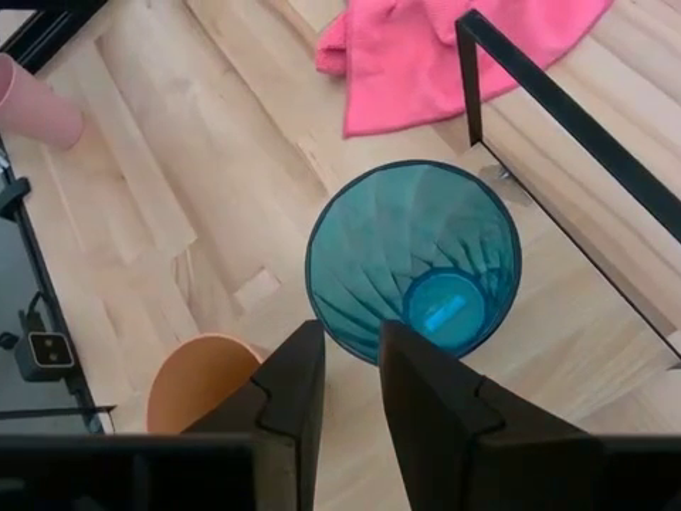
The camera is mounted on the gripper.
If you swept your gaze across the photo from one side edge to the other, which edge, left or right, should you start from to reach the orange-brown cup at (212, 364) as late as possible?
Right.
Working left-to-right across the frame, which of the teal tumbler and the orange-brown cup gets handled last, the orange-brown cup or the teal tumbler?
The teal tumbler.
